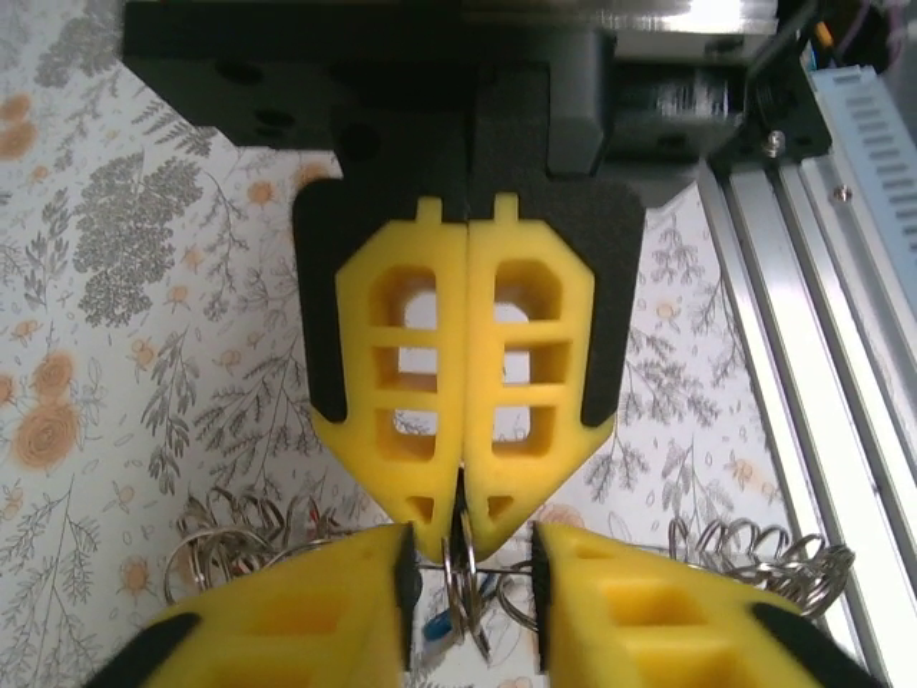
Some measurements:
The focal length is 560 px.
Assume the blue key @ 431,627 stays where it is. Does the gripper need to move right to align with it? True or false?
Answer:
false
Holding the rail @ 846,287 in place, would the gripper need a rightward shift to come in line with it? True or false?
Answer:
true
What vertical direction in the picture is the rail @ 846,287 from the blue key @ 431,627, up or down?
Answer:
up
